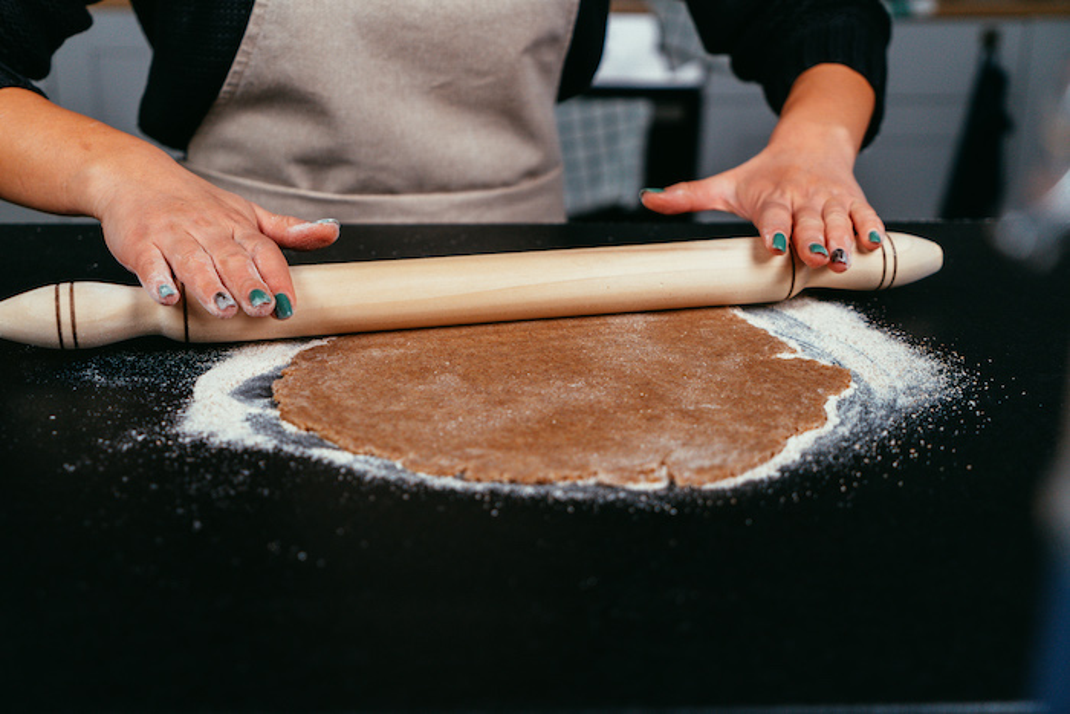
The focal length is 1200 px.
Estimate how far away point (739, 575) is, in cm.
47.0
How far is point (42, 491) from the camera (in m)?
0.520
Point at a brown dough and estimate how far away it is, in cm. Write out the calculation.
Pixel: (563, 399)
Edges: (278, 399), (847, 386)
Span in pixels = √((847 − 278)² + (399 − 386)²) = 569 px
True span ≈ 29.0 cm
Distance = focal length × true span ÷ span in pixels = 1200 × 29.0 ÷ 569 = 61.2 cm
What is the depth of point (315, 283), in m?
0.677
